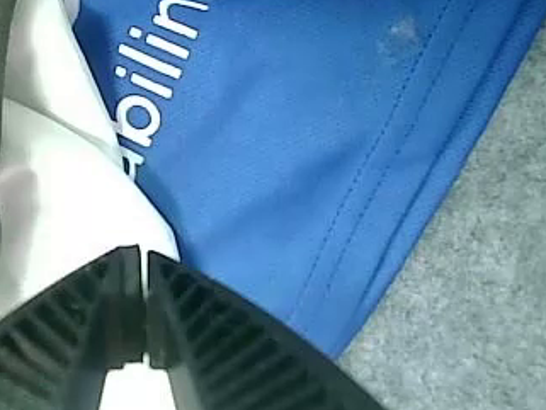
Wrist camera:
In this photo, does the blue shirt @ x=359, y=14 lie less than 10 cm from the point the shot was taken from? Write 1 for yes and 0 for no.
0
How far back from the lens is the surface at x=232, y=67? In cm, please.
Around 20.9 cm.
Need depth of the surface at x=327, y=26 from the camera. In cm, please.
Around 20.3 cm.
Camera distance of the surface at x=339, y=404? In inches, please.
Around 3.8 in.
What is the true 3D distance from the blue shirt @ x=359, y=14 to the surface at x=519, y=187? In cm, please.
Around 6.5 cm.
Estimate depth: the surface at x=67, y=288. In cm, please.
Around 12.1 cm.
